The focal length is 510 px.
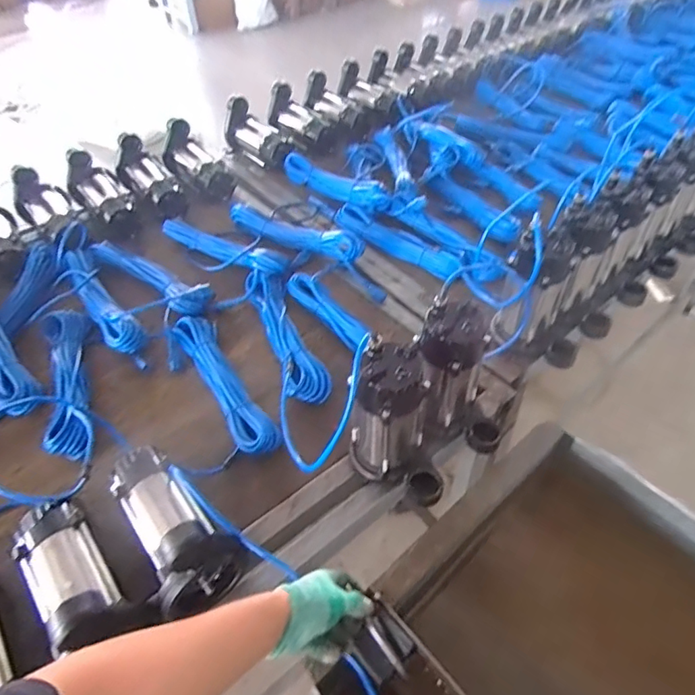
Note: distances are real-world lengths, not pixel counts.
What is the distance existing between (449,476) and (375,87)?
130.7 centimetres

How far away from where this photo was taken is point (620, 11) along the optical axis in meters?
2.026

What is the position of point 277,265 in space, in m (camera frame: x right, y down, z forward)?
(-0.152, -0.178, 1.106)

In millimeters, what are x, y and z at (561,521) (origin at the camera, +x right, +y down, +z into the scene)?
(351, 284, 822)

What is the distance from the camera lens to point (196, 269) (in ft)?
3.926

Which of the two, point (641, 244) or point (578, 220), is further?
point (641, 244)

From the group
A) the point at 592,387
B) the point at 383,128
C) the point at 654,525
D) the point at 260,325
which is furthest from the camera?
the point at 592,387

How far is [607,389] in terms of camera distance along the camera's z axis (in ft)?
5.957

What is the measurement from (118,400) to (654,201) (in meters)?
1.085

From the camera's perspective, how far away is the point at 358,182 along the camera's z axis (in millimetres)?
1241

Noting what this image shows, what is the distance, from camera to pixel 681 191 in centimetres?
102.4

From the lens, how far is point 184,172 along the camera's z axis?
4.480 feet

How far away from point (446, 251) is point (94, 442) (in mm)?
781

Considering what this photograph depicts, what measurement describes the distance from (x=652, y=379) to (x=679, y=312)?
457 millimetres

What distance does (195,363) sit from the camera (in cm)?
94.5

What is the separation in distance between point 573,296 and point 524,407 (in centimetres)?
98.0

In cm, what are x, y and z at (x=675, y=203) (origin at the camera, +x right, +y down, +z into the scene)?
(68.1, -30.0, 103.1)

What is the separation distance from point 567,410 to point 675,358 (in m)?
0.462

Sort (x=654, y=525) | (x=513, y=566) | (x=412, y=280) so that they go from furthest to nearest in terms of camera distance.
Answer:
(x=412, y=280), (x=513, y=566), (x=654, y=525)

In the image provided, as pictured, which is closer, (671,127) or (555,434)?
(555,434)

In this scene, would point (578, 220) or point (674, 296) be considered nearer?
point (578, 220)

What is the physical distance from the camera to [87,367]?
37.40 inches

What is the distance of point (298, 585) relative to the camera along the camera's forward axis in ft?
1.922
